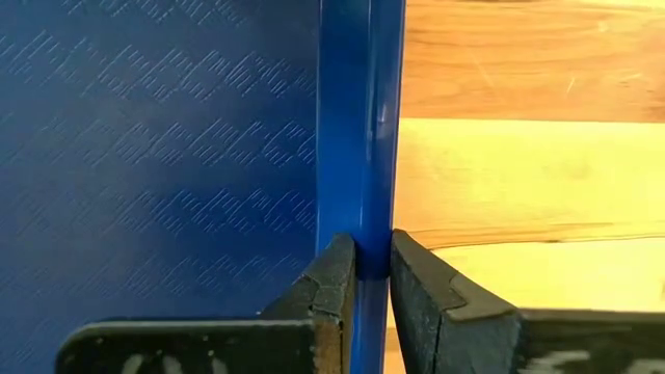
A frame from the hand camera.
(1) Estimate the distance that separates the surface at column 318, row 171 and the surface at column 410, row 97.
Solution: roughly 4.5 centimeters
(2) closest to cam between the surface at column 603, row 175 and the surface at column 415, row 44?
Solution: the surface at column 415, row 44
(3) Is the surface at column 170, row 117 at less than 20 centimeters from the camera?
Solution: yes
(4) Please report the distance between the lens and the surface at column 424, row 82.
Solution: roughly 12.5 centimeters
